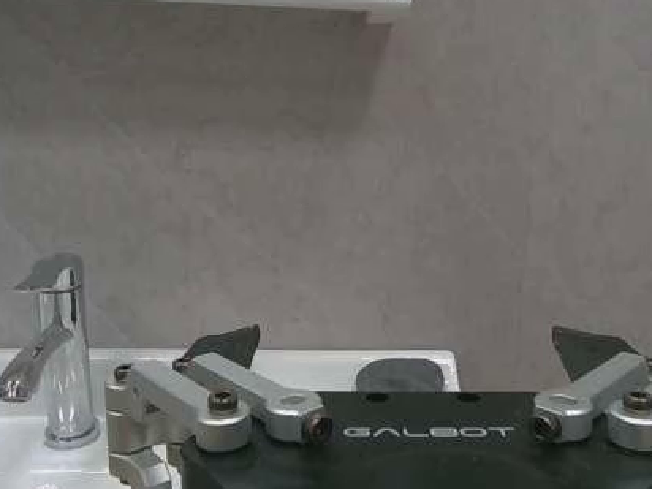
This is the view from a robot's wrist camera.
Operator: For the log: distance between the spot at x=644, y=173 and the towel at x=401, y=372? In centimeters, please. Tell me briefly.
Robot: I'd say 35 cm.
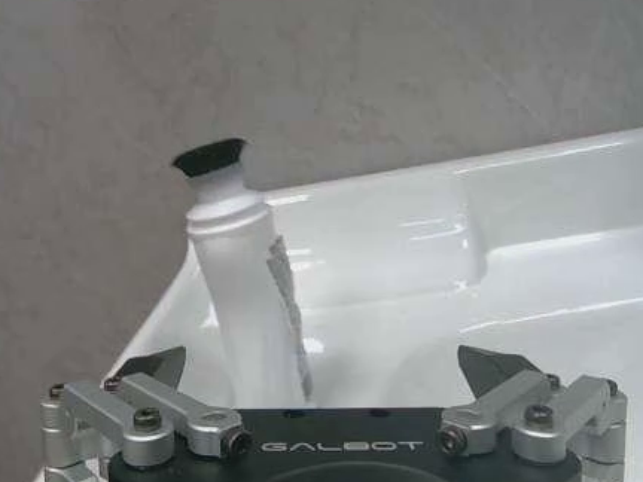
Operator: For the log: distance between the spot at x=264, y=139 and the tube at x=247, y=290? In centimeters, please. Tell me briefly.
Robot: I'd say 22 cm.
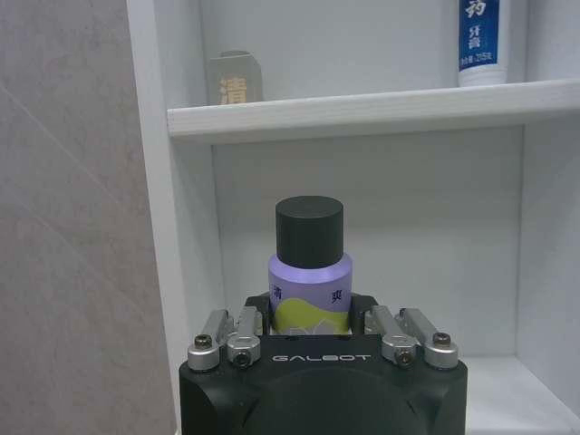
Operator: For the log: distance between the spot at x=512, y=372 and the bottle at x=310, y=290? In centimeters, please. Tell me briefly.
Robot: I'd say 23 cm.
